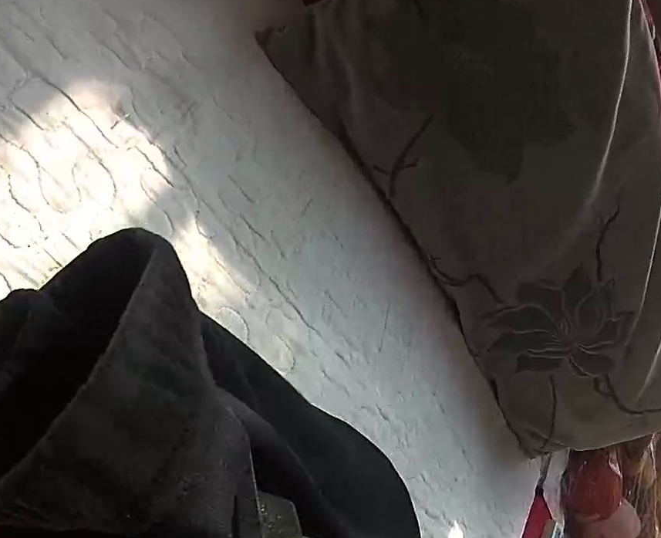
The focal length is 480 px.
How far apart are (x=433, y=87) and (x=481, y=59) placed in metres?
0.04

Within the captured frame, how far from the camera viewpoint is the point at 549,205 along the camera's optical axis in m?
0.36

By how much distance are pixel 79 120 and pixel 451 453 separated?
0.39m

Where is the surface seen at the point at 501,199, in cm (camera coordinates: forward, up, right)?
(36.1, 5.7, 13.9)

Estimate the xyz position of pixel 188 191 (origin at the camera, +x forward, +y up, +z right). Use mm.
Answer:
(218, 38, -66)

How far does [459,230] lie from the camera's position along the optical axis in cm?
37.4

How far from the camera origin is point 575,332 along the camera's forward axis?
0.44 meters

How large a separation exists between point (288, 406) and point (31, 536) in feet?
0.43

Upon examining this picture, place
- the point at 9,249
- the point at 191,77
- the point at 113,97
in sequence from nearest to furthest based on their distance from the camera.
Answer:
the point at 9,249 < the point at 113,97 < the point at 191,77

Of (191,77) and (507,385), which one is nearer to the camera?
(191,77)

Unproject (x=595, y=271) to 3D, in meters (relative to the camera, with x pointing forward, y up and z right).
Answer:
(0.394, 0.007, 0.249)

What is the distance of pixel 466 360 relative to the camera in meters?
0.46

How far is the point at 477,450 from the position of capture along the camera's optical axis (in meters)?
0.47

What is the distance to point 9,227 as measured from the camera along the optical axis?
146 millimetres

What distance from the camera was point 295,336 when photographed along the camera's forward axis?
0.26 metres

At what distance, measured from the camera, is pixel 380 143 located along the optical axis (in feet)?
1.07

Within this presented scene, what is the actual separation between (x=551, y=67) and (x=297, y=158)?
19.7cm

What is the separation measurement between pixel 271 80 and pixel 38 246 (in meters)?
0.19

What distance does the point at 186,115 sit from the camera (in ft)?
0.74

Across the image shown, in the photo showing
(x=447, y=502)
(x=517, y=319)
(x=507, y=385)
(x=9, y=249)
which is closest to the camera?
(x=9, y=249)

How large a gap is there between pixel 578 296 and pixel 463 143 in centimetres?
19.6

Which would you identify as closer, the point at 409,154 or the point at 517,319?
the point at 409,154

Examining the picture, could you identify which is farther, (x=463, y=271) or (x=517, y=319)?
(x=517, y=319)
